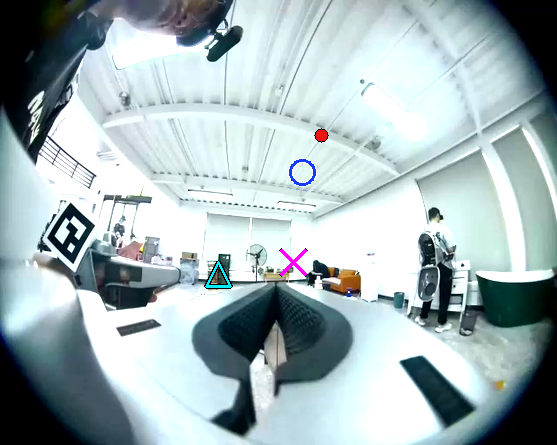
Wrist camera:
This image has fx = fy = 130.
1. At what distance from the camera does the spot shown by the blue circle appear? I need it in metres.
2.79 meters
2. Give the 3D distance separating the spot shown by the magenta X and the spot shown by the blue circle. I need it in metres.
3.45 meters
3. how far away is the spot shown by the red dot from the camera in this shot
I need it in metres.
1.57 meters
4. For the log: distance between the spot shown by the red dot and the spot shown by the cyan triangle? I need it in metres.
4.35 meters
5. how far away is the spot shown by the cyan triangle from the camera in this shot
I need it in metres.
3.72 meters
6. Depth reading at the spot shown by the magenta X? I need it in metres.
4.96 meters
